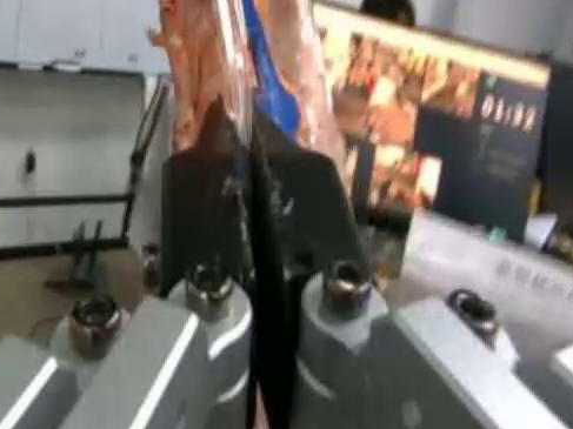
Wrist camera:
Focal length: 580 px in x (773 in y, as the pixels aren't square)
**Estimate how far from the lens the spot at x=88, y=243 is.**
317 centimeters

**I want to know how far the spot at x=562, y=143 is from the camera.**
213 centimeters

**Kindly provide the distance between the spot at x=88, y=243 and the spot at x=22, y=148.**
57 centimeters

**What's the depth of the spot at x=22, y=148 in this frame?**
284 centimeters

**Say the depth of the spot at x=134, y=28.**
302 centimeters

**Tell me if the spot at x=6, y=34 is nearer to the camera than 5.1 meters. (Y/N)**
Y

